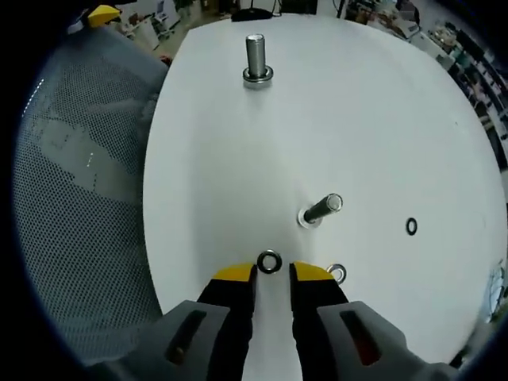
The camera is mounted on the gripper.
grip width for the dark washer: 20 mm
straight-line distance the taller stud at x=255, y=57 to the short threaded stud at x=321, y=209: 167 mm
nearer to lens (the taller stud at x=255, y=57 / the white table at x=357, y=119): The taller stud
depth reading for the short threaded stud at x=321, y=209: 88 mm
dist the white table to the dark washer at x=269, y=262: 180 mm
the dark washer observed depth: 128 mm
